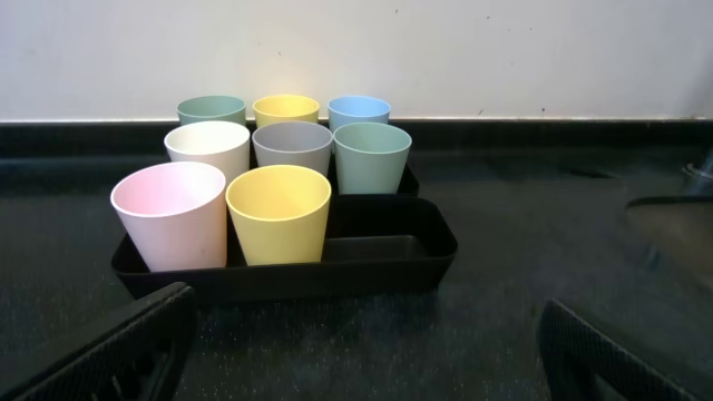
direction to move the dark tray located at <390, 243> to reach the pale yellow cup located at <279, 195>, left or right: left
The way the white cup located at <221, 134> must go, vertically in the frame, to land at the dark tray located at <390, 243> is down.
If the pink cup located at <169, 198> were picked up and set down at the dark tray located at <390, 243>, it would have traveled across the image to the right.
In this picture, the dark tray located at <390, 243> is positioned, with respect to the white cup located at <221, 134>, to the right.
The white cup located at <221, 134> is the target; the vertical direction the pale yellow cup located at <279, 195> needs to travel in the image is up.
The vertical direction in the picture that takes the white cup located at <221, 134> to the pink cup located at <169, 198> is down.
